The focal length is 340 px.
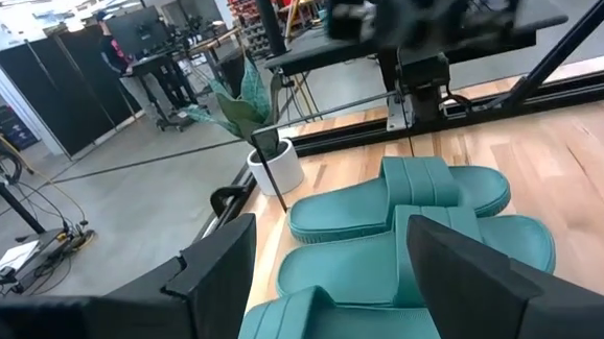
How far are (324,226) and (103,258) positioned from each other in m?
2.52

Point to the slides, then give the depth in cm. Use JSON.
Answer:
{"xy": [357, 268], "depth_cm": 40.5}

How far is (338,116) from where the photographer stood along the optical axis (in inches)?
34.63

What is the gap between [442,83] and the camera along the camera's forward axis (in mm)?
599

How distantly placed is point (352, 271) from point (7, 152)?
9.821 ft

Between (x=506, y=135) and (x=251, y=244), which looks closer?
(x=251, y=244)

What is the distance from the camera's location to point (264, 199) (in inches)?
26.25

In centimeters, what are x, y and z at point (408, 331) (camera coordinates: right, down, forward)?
(10.2, 15.5, 32.3)

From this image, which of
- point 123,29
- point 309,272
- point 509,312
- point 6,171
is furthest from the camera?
point 123,29

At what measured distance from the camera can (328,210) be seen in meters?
0.49

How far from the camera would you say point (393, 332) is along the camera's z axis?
0.33 metres

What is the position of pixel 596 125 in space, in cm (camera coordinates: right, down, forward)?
(45.2, -6.7, 51.5)

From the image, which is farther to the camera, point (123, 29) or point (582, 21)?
point (123, 29)

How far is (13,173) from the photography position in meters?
2.64

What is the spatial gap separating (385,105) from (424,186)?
0.47 meters

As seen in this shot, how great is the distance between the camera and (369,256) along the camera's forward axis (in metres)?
0.41

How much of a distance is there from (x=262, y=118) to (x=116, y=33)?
406.8 centimetres

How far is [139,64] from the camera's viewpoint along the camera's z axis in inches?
155.93
